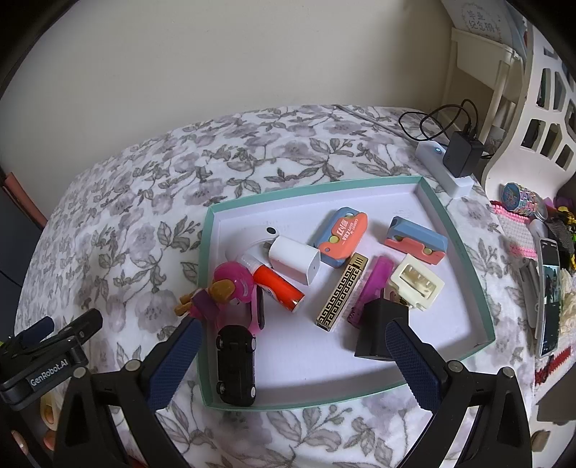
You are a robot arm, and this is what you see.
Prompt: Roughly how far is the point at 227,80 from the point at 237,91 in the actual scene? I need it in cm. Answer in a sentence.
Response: The distance from the point at 227,80 to the point at 237,91 is 4.0 centimeters.

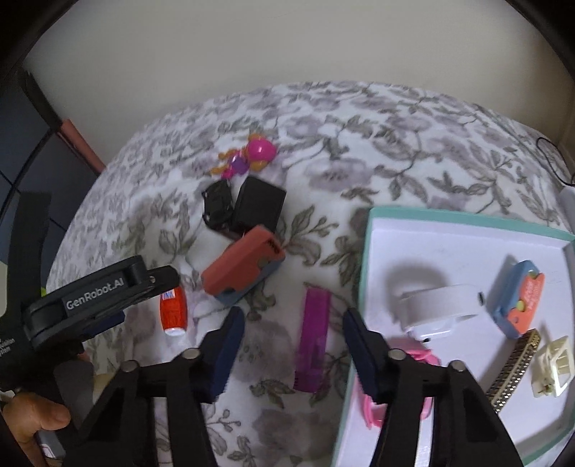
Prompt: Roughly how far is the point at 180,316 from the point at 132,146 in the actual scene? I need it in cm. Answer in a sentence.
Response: The distance from the point at 180,316 to the point at 132,146 is 67.0 centimeters.

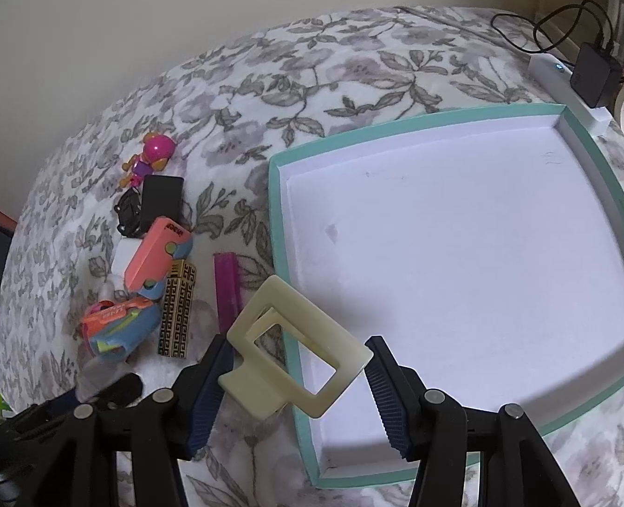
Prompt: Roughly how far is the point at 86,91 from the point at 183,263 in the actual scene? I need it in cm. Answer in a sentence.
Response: The distance from the point at 86,91 to the point at 183,263 is 63.1 centimeters.

